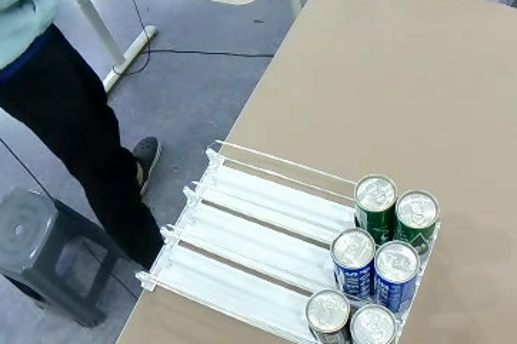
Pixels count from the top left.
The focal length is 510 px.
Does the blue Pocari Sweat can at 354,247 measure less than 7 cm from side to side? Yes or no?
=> yes
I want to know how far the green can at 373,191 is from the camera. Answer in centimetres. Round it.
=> 61 cm
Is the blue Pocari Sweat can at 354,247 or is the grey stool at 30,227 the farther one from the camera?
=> the grey stool
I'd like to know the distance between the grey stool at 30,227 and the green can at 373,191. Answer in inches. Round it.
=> 48 in
